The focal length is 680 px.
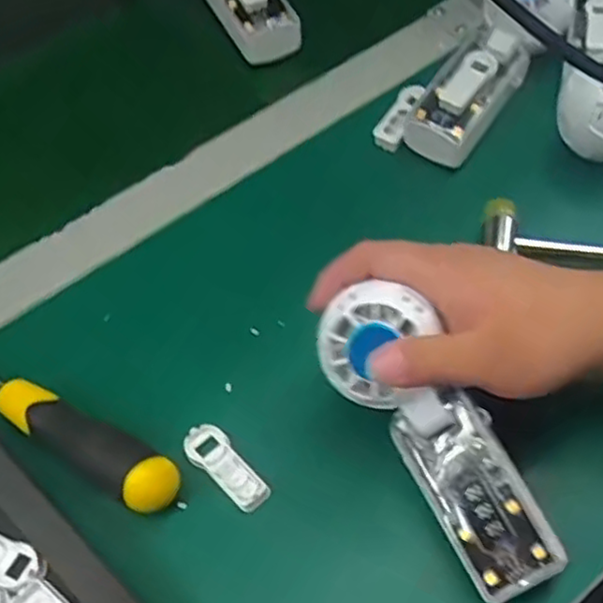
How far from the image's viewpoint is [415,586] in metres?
0.369

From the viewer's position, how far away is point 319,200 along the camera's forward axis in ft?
1.613

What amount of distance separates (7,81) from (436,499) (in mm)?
432

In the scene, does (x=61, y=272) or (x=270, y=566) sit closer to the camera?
(x=270, y=566)

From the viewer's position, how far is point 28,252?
48.8 centimetres

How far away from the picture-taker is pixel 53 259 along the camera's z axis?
48.0cm

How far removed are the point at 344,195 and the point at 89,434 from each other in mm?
229

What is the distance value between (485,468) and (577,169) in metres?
0.246

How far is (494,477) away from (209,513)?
163 mm

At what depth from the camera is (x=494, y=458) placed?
1.046ft

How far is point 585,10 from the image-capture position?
50.5cm

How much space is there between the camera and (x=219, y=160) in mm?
510

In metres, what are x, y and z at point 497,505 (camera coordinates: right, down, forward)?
(0.097, 0.100, 0.313)

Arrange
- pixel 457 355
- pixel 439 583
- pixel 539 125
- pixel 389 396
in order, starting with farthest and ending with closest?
pixel 539 125
pixel 439 583
pixel 389 396
pixel 457 355

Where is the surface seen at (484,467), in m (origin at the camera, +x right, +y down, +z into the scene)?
(0.091, 0.082, 0.319)

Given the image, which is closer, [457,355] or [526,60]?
[457,355]

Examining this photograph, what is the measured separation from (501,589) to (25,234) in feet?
1.492

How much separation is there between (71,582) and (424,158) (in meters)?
0.341

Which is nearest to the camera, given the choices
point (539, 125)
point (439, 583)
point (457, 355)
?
point (457, 355)

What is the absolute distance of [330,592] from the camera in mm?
371

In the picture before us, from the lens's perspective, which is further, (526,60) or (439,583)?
(526,60)

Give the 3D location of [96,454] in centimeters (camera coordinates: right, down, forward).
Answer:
(-10.7, 8.5, 38.4)

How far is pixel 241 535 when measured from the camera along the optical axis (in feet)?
1.248
